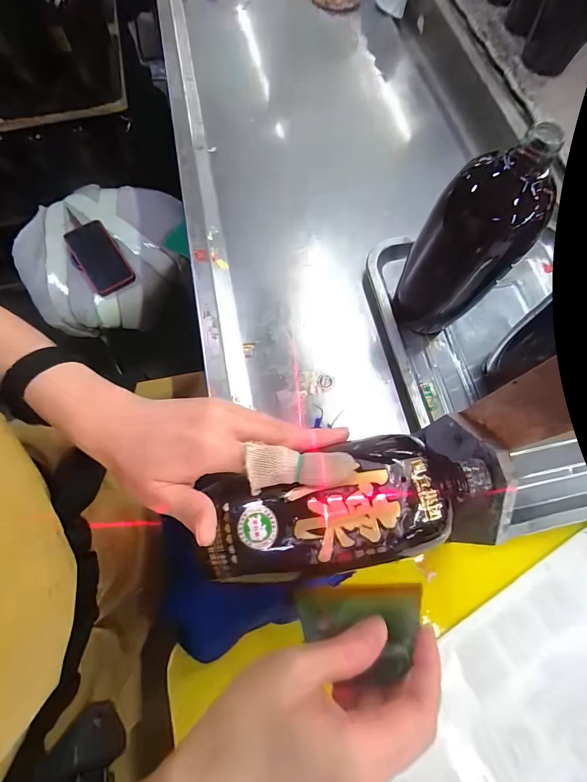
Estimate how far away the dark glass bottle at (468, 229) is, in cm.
33.0
